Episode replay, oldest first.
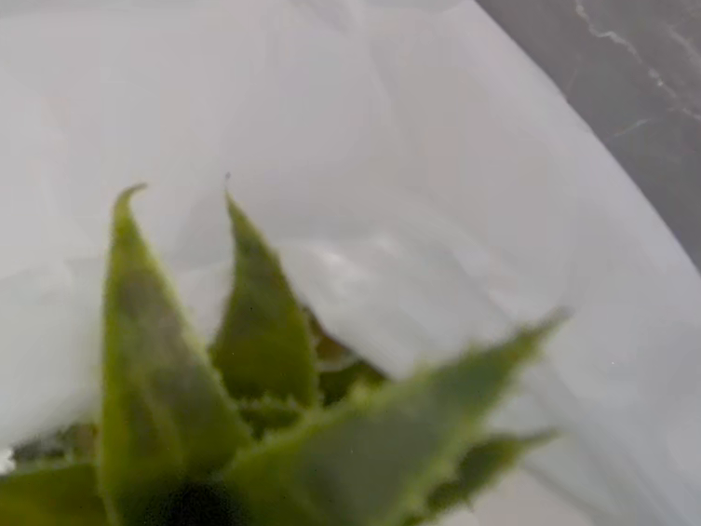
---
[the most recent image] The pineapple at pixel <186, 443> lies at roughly 74 millimeters from the camera.
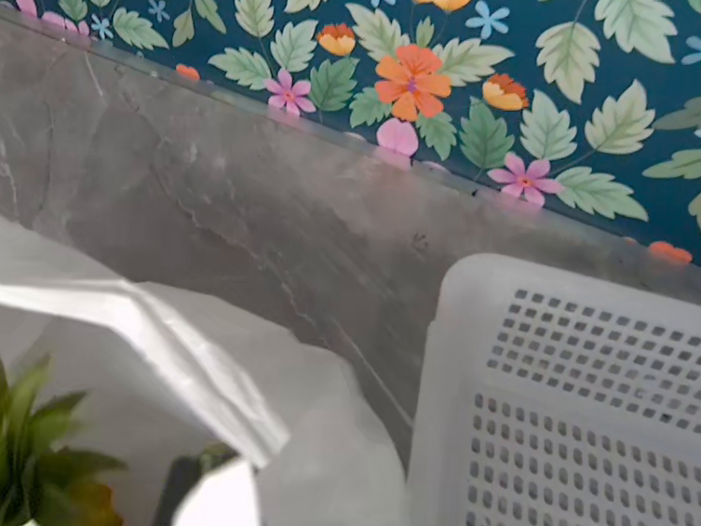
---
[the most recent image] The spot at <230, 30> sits 625 millimeters from the camera.
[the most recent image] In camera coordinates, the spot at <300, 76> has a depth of 638 millimeters.
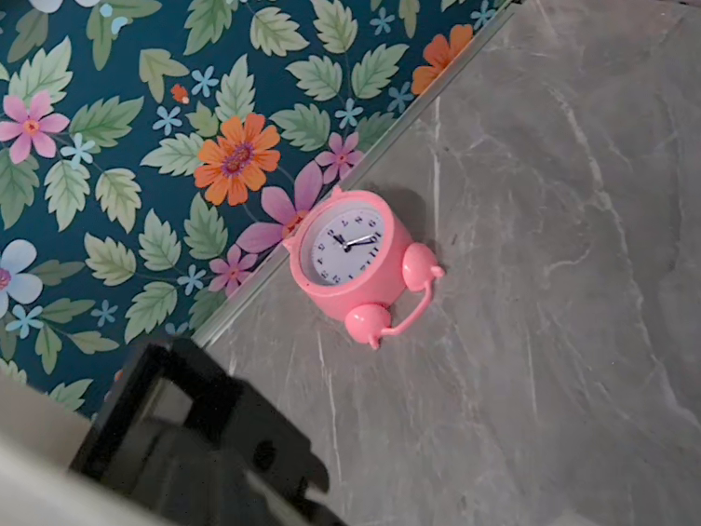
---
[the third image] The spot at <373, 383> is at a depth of 554 millimeters.
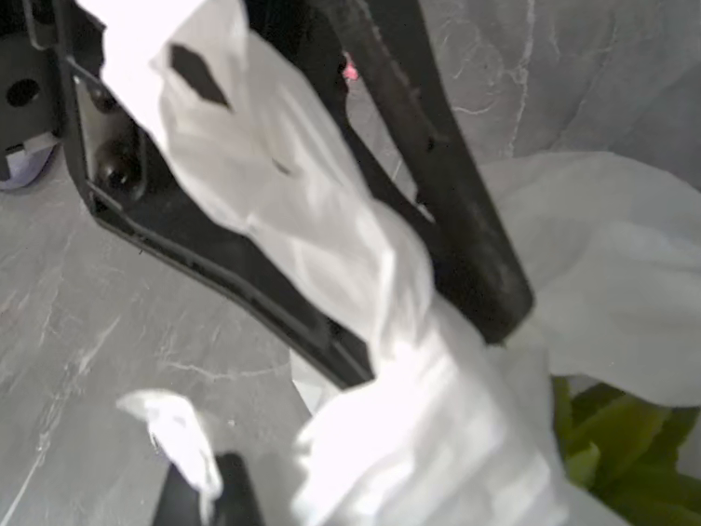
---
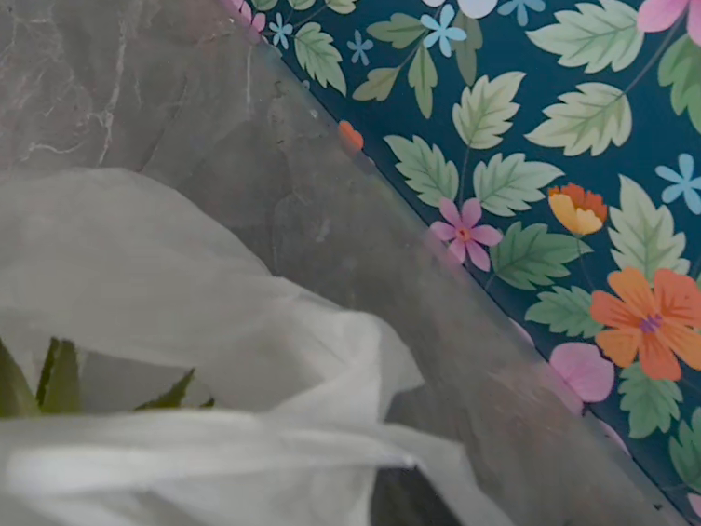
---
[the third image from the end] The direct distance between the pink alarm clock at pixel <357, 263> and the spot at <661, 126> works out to 252 millimeters.
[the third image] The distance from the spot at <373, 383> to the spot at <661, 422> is 189 millimeters.
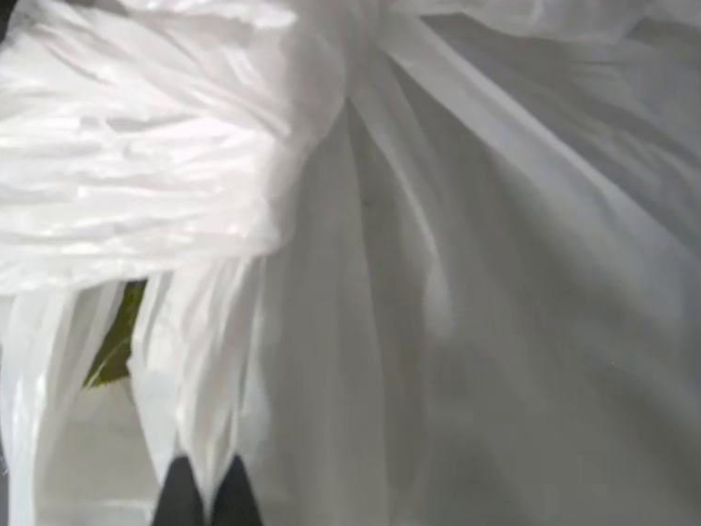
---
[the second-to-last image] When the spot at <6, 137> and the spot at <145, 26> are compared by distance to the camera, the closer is the spot at <6, 137>.
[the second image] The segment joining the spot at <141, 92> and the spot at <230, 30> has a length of 130 millimeters.
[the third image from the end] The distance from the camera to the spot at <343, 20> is 104 millimeters.
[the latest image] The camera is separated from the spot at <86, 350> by 107 millimeters.
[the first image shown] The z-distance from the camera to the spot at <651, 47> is 291 millimeters.
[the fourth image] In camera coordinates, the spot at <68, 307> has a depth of 459 millimeters.
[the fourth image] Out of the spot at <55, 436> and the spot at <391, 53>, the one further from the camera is the spot at <55, 436>.
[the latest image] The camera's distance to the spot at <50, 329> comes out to 104 millimeters.
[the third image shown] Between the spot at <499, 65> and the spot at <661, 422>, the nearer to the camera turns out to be the spot at <661, 422>.
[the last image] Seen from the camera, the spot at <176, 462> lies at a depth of 90 millimeters.
